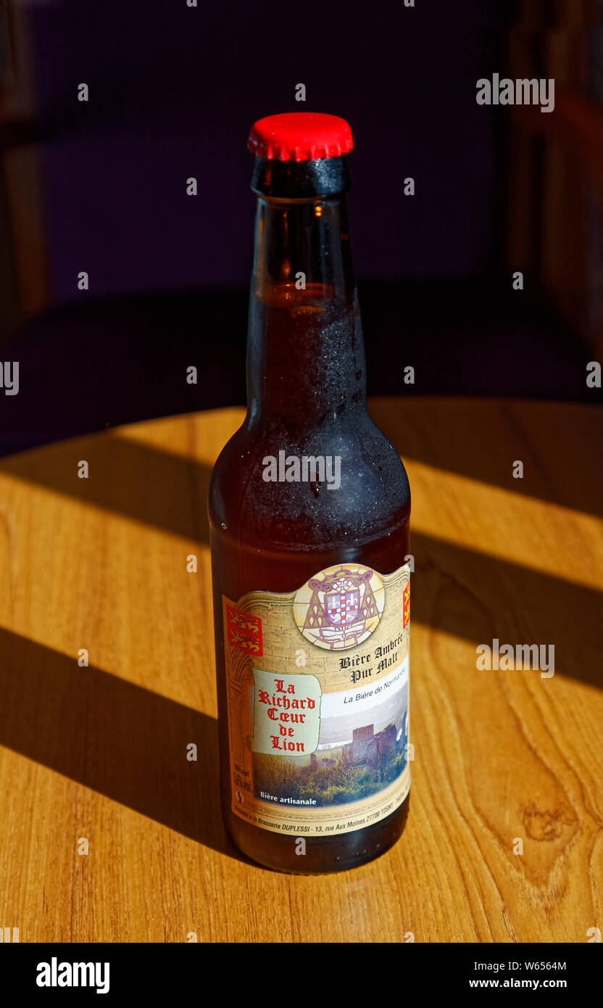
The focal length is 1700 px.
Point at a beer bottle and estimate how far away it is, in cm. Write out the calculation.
Location: (306, 536)
Endpoints: (300, 113), (318, 869)
Size in the image = sqrt((318 - 300)^2 + (869 - 113)^2) = 756 px
Actual size ≈ 24.2 cm
Depth = focal length * actual size / size in the image = 1700 * 24.2 / 756 = 54.4 cm
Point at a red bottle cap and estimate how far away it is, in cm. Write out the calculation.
Location: (300, 136)
Endpoints: (248, 138), (351, 135)
Size in the image = sqrt((351 - 248)^2 + (138 - 135)^2) = 103 px
Actual size ≈ 3.0 cm
Depth = focal length * actual size / size in the image = 1700 * 3.0 / 103 = 49.5 cm
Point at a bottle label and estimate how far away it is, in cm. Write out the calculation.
Location: (319, 702)
Endpoints: (305, 835), (338, 565)
Size in the image = sqrt((338 - 305)^2 + (835 - 565)^2) = 272 px
Actual size ≈ 8.8 cm
Depth = focal length * actual size / size in the image = 1700 * 8.8 / 272 = 55.0 cm
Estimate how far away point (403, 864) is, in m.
0.58
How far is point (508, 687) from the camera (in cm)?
67.6
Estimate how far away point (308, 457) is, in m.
0.54
